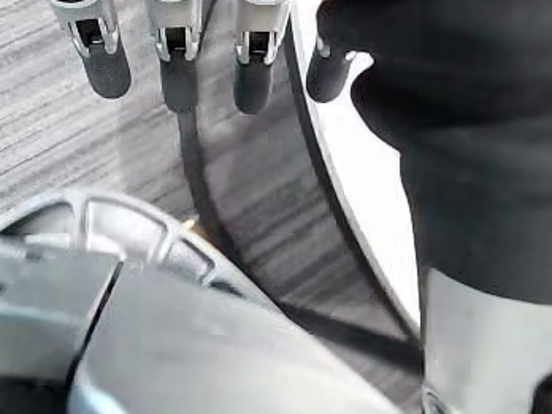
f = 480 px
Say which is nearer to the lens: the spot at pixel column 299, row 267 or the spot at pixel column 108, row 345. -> spot at pixel column 108, row 345
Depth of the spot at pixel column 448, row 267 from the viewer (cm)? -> 7.7
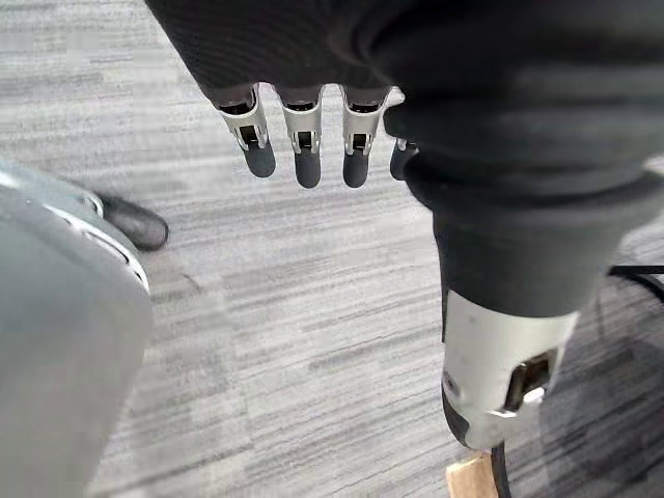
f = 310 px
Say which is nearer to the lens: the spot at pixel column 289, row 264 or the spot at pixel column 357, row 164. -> spot at pixel column 357, row 164
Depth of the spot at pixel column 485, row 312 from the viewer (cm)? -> 6.9
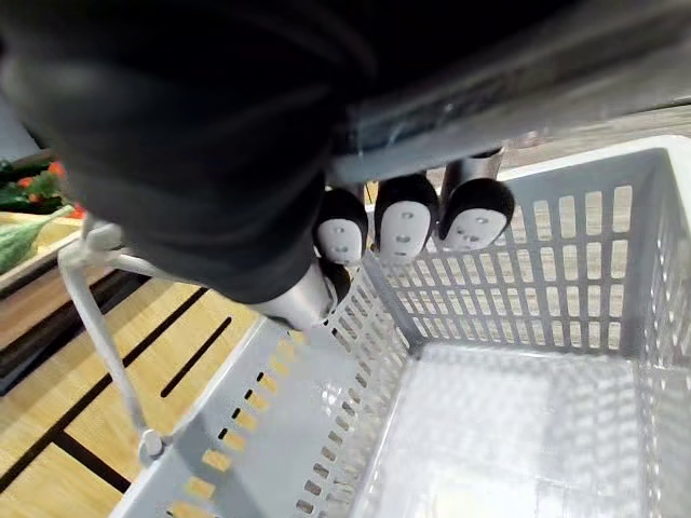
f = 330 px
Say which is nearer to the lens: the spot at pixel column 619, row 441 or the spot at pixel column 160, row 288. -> spot at pixel column 619, row 441
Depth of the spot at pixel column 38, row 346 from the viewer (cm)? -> 40.9
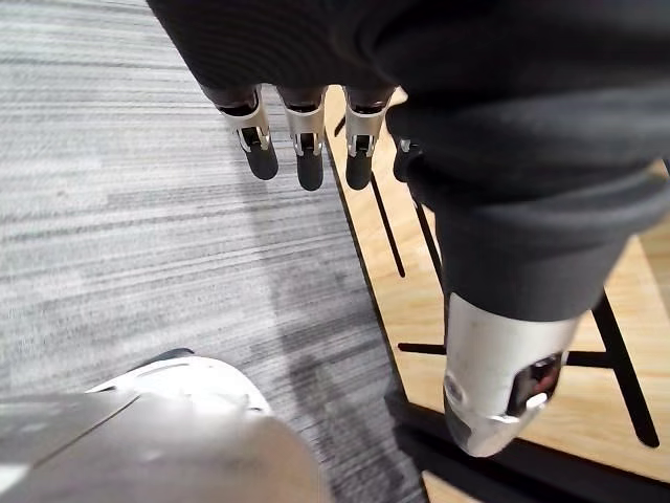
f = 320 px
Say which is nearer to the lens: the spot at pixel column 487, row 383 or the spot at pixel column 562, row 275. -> spot at pixel column 562, row 275
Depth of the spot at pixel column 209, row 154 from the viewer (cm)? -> 60.4
